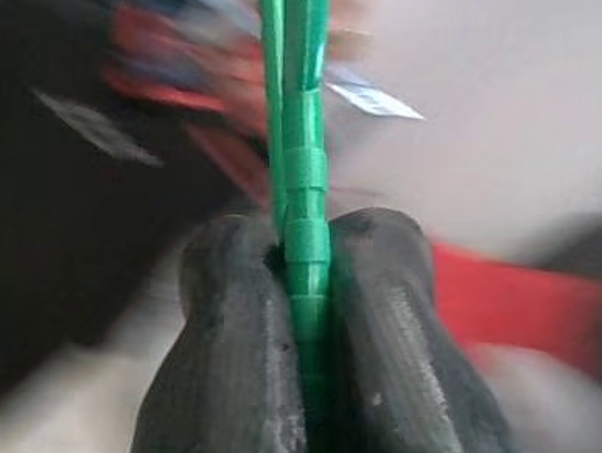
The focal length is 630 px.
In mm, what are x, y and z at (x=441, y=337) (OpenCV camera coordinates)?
(14, 11, 67)

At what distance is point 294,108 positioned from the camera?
82 mm

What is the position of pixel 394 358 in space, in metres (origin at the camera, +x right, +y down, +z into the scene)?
(0.009, 0.013, 0.063)

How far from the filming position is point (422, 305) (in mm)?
70

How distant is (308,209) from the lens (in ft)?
0.261

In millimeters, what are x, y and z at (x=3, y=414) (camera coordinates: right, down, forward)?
(-412, 262, 835)

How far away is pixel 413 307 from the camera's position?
6.8 cm

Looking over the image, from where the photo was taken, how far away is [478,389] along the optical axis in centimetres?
6.3

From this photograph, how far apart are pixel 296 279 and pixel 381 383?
0.065 feet

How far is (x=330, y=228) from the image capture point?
0.084 m

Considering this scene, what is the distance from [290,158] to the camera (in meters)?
0.082

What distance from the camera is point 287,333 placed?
0.068 meters

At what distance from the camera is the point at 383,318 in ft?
0.219
